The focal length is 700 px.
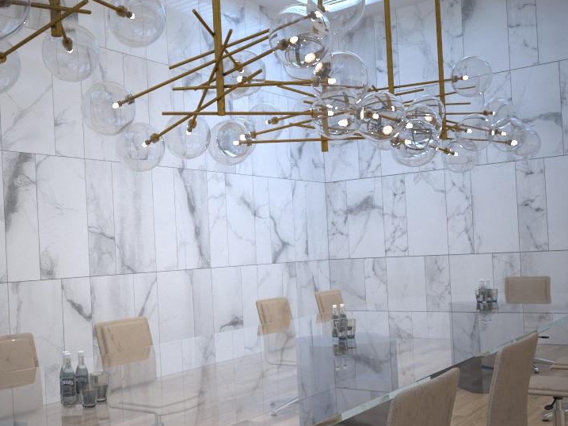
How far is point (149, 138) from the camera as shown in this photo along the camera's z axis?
155 inches

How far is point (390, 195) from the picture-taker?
10885mm

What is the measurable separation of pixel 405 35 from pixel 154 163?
765 centimetres

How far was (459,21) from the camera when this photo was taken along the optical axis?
34.0ft

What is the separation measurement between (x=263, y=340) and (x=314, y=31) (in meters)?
2.22

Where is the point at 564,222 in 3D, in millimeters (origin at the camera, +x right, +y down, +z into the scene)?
(3687, 127, 9488)

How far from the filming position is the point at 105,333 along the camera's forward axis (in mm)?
4638

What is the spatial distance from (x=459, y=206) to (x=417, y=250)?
35.4 inches

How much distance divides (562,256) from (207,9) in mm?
5693

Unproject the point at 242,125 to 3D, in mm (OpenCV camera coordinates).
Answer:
(-257, -541, 4373)

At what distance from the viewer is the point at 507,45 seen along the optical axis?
9963mm

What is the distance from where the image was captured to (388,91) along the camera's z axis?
19.5ft

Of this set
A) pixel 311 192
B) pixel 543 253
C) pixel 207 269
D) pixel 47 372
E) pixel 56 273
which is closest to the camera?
pixel 47 372

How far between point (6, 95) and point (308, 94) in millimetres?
3468

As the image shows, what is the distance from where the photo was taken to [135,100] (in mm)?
8065

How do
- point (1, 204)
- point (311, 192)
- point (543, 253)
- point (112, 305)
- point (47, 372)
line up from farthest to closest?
point (311, 192)
point (543, 253)
point (112, 305)
point (1, 204)
point (47, 372)

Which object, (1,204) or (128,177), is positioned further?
(128,177)

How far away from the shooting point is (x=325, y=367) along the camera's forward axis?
135 inches

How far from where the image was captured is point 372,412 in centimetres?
433

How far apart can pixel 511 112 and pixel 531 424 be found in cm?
278

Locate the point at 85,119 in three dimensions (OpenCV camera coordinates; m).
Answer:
(-1.03, -0.48, 3.62)

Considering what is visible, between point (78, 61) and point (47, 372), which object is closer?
point (78, 61)
